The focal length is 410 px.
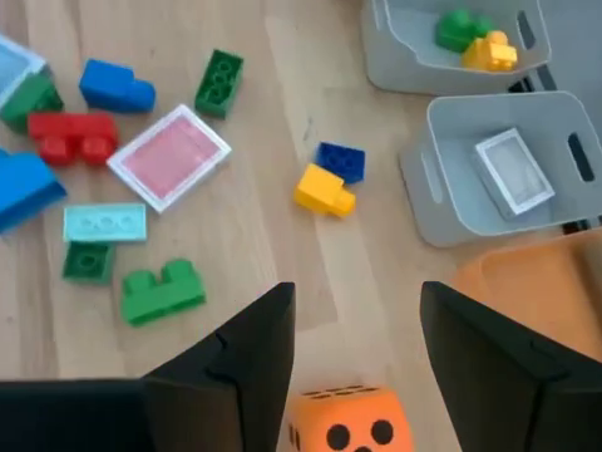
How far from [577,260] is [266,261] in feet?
1.152

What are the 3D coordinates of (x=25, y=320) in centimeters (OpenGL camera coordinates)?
(-21.8, -7.5, -32.7)

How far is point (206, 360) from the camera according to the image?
0.209ft

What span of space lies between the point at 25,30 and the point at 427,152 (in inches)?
15.82

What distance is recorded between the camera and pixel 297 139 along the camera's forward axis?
1.399ft

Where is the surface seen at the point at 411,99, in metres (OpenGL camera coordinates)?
(0.132, 0.149, -0.475)

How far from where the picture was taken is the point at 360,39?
483 millimetres

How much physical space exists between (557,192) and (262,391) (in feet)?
1.605

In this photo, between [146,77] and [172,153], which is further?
[146,77]

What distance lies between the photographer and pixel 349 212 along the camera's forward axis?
0.391m

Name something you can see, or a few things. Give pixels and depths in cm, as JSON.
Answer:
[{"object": "red block", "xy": [74, 136], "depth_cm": 35.0}, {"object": "pale teal plate", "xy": [104, 222], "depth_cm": 35.1}, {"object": "green block", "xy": [163, 291], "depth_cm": 32.6}, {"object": "blue block", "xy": [6, 188], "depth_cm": 32.3}]

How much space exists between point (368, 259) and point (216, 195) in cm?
16.1

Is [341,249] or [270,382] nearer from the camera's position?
[270,382]

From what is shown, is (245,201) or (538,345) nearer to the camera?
(538,345)

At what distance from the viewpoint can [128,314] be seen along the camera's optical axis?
0.317m

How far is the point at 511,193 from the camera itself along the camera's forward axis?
438 millimetres

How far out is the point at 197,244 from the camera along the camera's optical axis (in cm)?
37.3

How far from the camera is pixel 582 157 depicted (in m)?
0.422
